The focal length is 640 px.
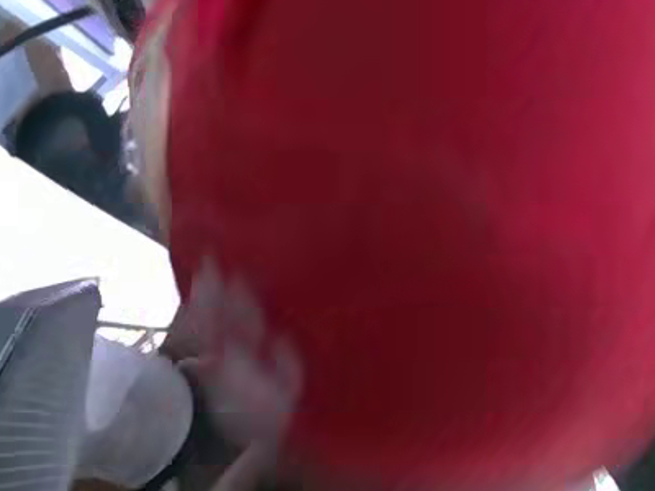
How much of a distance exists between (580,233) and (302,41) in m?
0.038

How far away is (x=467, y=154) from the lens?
0.233 feet

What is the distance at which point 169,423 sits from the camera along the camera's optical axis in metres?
0.241

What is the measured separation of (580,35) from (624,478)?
5.3 cm

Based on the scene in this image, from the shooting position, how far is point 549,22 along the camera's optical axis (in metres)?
0.069

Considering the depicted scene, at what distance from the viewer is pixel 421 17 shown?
7.1 centimetres

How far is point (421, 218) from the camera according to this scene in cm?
7.2

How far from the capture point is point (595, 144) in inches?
2.78

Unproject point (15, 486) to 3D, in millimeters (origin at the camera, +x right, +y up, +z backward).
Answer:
(-35, -27, -68)

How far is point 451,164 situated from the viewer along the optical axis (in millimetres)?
71

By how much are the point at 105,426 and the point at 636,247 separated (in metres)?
0.190

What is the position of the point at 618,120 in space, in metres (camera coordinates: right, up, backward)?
(0.030, 0.013, -0.071)

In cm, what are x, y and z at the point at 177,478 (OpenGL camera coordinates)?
(-6.2, -9.6, -25.6)

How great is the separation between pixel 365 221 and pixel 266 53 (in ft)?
0.078

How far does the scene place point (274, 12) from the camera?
0.254ft

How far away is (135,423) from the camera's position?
0.224m
